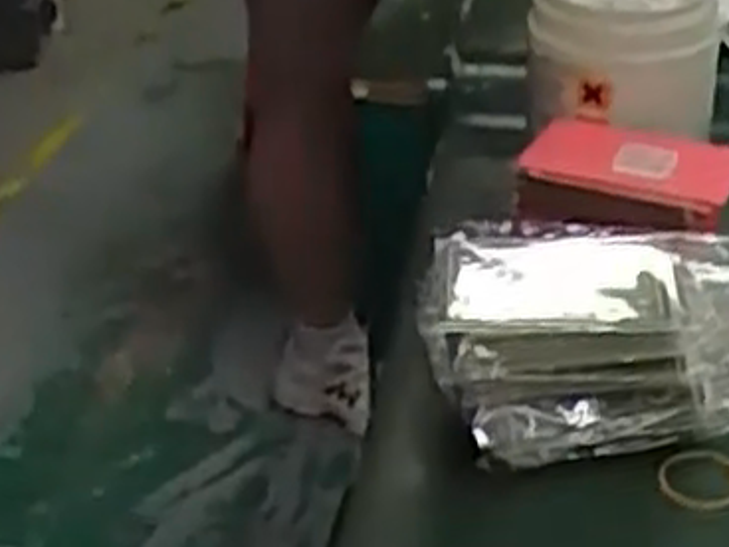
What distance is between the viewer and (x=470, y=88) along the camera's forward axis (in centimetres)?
81.1

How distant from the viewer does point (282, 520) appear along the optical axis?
1.633 metres

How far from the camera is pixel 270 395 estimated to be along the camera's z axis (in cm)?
187.0

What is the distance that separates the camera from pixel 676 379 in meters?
0.514

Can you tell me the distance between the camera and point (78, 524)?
1620 millimetres

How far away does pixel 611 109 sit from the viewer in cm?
65.4

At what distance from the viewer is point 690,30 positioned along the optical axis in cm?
65.8

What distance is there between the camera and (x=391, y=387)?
23.77 inches

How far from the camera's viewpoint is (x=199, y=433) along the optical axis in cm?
179.8
